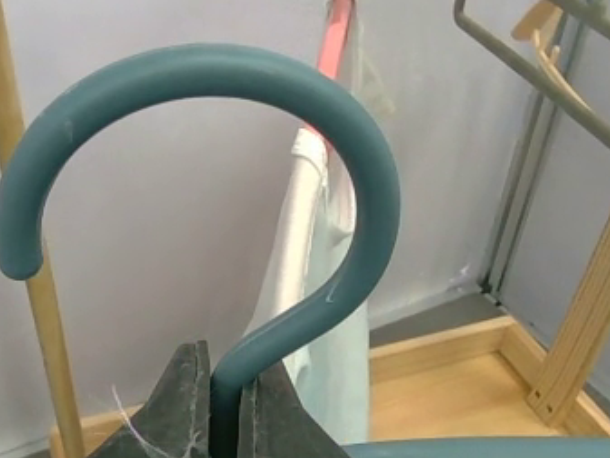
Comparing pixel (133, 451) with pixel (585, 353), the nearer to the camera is pixel (133, 451).
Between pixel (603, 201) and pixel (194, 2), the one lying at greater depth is pixel (603, 201).
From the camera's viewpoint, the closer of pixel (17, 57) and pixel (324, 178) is pixel (324, 178).
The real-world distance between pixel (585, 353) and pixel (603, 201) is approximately 23 centimetres.
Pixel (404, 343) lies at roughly 85 centimetres from the camera.
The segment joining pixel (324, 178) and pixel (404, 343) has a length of 54 centimetres.
